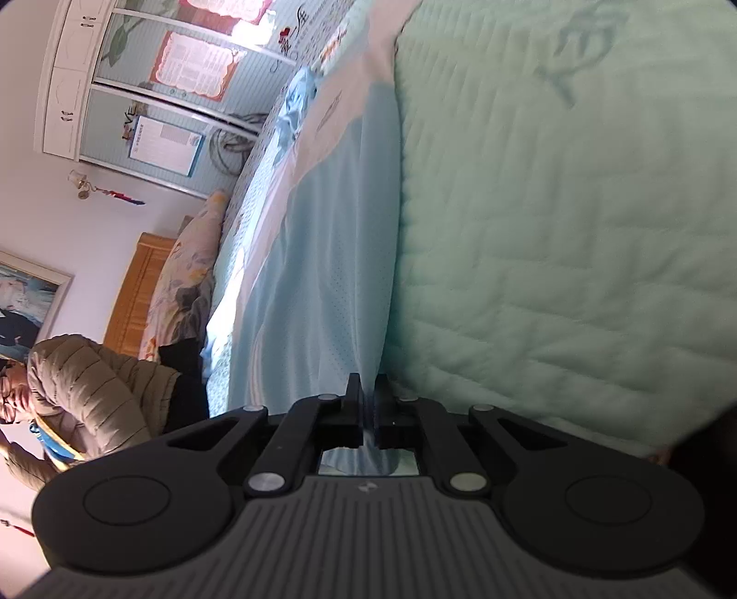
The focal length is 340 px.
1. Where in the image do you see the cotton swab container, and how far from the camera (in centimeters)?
This photo doesn't show any cotton swab container.
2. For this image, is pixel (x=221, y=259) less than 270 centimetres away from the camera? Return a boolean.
True
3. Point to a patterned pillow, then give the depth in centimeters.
(x=193, y=276), 141 centimetres
